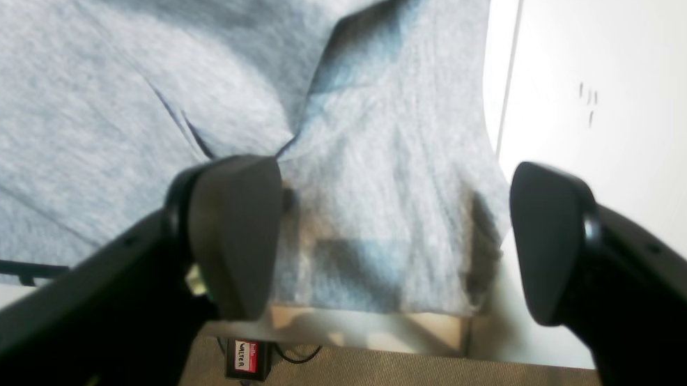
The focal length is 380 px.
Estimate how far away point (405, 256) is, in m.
0.155
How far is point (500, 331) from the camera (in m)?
0.176
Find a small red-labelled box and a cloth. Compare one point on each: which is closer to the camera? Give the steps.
Small red-labelled box: at (247, 354), depth ≈ 89.8 cm
Cloth: at (132, 70), depth ≈ 13.5 cm
Compare the depths: 13.5 < 89.8
Answer: cloth
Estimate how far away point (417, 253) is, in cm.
15.1
